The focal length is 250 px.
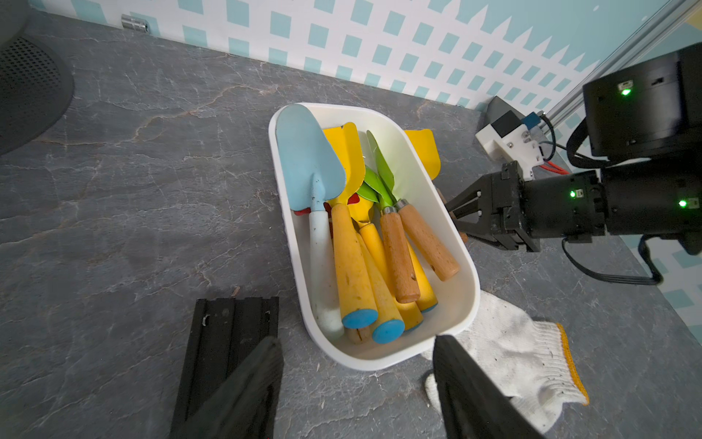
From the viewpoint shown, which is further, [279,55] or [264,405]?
[279,55]

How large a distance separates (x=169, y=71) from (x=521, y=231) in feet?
1.421

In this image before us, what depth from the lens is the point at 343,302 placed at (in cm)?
16.8

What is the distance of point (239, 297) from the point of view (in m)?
0.209

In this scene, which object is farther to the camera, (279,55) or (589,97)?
(279,55)

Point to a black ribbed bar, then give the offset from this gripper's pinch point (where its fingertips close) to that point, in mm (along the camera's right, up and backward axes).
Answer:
[227, 342], offset (-90, -36, -79)

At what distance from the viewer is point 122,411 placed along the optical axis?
155 mm

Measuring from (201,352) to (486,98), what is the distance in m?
0.692

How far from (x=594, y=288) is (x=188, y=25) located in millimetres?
726

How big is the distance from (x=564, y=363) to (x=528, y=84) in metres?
0.570

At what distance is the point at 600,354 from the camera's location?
322mm

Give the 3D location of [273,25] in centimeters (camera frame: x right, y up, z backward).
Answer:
(-12.6, 27.2, -38.1)

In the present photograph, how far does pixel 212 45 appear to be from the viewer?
38.5 cm

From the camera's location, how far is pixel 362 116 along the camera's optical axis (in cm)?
29.3

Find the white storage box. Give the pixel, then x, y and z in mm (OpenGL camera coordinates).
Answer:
[298, 265], at (-39, -35, -174)

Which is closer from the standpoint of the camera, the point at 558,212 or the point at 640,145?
the point at 640,145

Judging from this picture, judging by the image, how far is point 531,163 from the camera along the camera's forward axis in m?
0.274

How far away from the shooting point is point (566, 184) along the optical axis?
0.738 ft

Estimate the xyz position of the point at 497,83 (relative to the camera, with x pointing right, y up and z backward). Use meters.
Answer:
(0.328, 0.278, -0.564)
